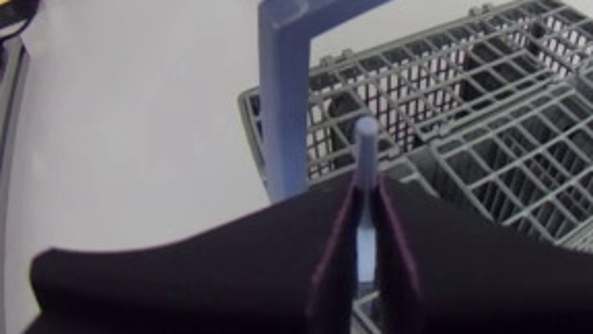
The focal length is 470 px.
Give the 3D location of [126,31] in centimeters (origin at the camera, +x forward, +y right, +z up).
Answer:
(51.0, -20.4, 14.8)

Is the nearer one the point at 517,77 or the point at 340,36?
the point at 517,77

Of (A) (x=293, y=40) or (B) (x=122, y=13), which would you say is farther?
(B) (x=122, y=13)

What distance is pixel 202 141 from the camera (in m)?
0.385

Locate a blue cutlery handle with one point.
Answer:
(365, 153)

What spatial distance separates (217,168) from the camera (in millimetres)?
365

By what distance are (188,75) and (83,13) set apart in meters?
0.235

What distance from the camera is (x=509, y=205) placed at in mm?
180

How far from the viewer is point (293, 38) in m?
0.125

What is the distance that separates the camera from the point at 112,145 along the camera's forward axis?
394 millimetres

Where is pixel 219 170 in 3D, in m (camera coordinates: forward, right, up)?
(0.364, -0.060, -0.004)

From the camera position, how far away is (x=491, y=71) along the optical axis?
0.222 metres

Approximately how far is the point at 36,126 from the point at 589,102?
466mm

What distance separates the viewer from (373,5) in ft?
0.410

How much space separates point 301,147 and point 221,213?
7.65 inches

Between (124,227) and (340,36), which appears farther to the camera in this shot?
(340,36)

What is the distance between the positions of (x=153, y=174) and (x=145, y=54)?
16.9 centimetres

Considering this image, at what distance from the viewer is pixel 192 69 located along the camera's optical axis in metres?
0.448
